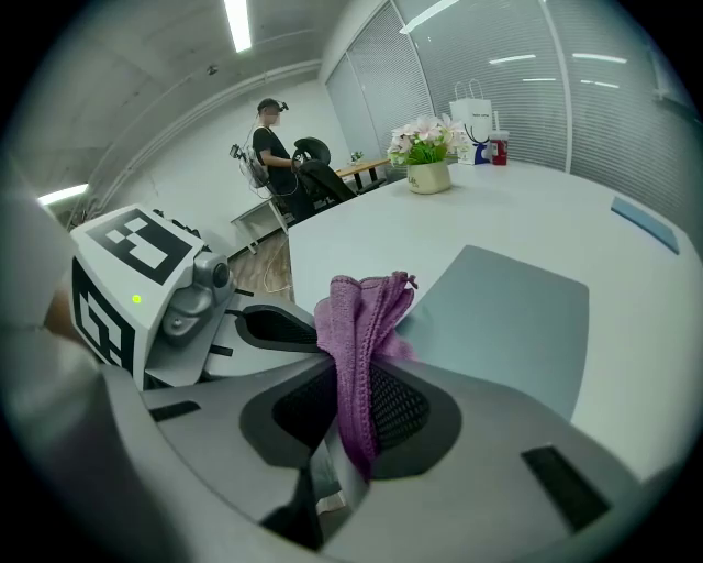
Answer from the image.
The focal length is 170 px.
**Question:** How far does the camera sit from point [231, 327]?
**Answer:** roughly 96mm

**Question:** Which is closest to the camera between point [328, 239] and point [348, 412]?
**Answer:** point [348, 412]

**Question:** By what amount is point [332, 227] deeper than point [438, 319]?
**Answer:** roughly 275mm

**Question:** If I'm looking through this camera, how far away is point [213, 328]?
**Answer:** roughly 86mm

**Question:** How far is point [388, 428] from me, looking through this camera?
**Answer:** roughly 72mm

